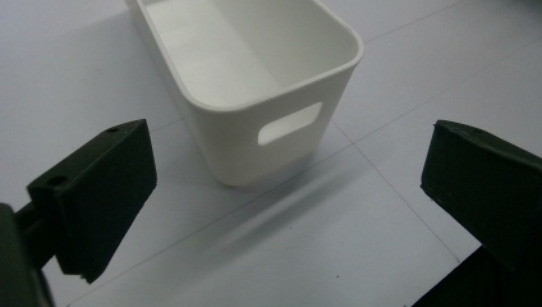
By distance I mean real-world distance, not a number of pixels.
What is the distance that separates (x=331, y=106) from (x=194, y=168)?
109 millimetres

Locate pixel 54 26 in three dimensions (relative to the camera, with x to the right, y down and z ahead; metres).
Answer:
(-0.226, -0.133, 0.287)

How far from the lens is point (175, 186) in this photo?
19.9 centimetres

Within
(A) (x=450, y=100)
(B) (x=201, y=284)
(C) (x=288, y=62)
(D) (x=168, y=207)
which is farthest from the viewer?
(A) (x=450, y=100)

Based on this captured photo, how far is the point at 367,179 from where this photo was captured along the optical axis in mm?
209

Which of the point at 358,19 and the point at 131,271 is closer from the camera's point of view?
the point at 131,271

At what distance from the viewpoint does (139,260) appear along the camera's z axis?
17.1 cm

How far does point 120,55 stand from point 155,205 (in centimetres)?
16.6

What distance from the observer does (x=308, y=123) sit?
0.548 feet

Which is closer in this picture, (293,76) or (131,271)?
(131,271)

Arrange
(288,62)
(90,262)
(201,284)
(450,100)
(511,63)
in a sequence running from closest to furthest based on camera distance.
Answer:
(90,262) → (201,284) → (288,62) → (450,100) → (511,63)

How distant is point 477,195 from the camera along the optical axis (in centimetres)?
7.0

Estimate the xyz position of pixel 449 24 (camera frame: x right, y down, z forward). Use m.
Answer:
(0.205, -0.148, 0.317)

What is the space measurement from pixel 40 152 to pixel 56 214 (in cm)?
20.0

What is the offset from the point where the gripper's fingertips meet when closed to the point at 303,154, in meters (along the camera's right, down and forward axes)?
(0.019, 0.005, 0.098)

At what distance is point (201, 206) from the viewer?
0.629 ft

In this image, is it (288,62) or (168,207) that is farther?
(288,62)

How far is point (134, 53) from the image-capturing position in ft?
0.888

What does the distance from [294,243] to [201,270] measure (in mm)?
61

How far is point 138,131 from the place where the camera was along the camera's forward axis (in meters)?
0.082

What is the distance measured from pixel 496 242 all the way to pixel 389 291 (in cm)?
12.2

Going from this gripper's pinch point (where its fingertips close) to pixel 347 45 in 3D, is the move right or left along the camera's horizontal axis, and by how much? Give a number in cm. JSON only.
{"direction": "right", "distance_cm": 3.7}

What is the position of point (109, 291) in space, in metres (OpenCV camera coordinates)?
(-0.095, 0.081, 0.162)

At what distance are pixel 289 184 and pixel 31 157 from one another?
193 millimetres

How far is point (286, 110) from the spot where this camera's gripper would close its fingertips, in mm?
34

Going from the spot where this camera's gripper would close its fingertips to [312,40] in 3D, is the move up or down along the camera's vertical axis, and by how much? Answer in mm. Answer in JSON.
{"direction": "up", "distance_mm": 69}

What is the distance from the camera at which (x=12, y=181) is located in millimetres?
195
